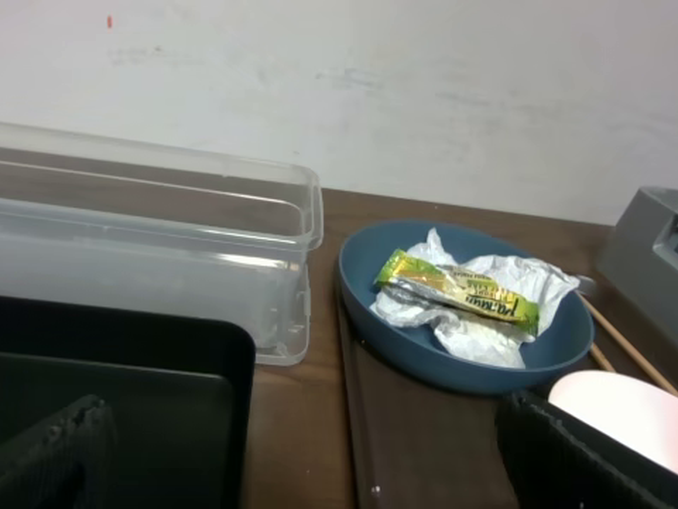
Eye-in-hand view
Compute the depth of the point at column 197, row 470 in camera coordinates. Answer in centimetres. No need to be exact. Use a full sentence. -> The camera sees the point at column 197, row 470 at a depth of 25 centimetres.
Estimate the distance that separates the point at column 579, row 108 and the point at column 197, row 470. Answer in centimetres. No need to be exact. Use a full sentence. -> The actual distance between the point at column 579, row 108 and the point at column 197, row 470 is close to 60 centimetres.
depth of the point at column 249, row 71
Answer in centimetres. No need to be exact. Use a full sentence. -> The camera is separated from the point at column 249, row 71 by 53 centimetres.
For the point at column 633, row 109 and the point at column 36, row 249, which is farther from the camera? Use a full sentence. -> Ranking the point at column 633, row 109 and the point at column 36, row 249 by depth, the farther comes out as the point at column 633, row 109.
